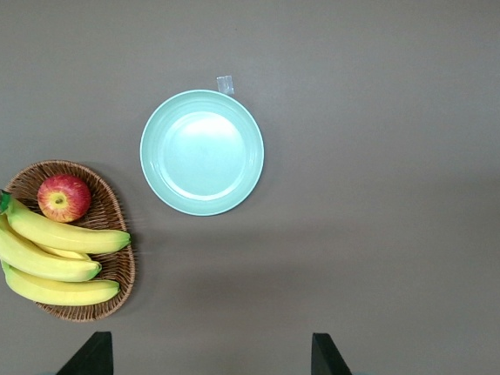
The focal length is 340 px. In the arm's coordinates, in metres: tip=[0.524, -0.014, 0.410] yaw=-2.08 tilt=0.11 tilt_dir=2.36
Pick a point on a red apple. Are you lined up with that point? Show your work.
Red apple: pixel (64, 195)
Spot straight below the gripper: (235, 204)
Offset right in the picture ≈ -0.257 m
Offset up in the picture ≈ 0.026 m
Picture right, in the arm's axes = (cos(yaw), sin(yaw)) = (cos(-2.08), sin(-2.08)) = (-0.487, -0.873)
Picture up, in the arm's axes = (-sin(yaw), cos(yaw)) = (0.873, -0.487)
Move = offset right × picture right + offset up × picture up = -0.257 × (-0.487, -0.873) + 0.026 × (0.873, -0.487) = (0.148, 0.212) m
Goal = tip + move = (0.524, -0.014) + (0.148, 0.212) = (0.672, 0.198) m
Length of the move = √(0.148² + 0.212²) = 0.259 m
Lined up (within 0.02 m)? 0.259 ≥ 0.02, so no
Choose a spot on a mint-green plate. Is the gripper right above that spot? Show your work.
Mint-green plate: pixel (201, 151)
Spot straight below the gripper: (235, 204)
Offset right in the picture ≈ -0.053 m
Offset up in the picture ≈ 0.085 m
Picture right, in the arm's axes = (cos(yaw), sin(yaw)) = (cos(-2.08), sin(-2.08)) = (-0.487, -0.873)
Picture up, in the arm's axes = (-sin(yaw), cos(yaw)) = (0.873, -0.487)
Move = offset right × picture right + offset up × picture up = -0.053 × (-0.487, -0.873) + 0.085 × (0.873, -0.487) = (0.100, 0.005) m
Goal = tip + move = (0.524, -0.014) + (0.100, 0.005) = (0.624, -0.009) m
Length of the move = √(0.100² + 0.005²) = 0.100 m
Lined up (within 0.02 m)? 0.100 ≥ 0.02, so no
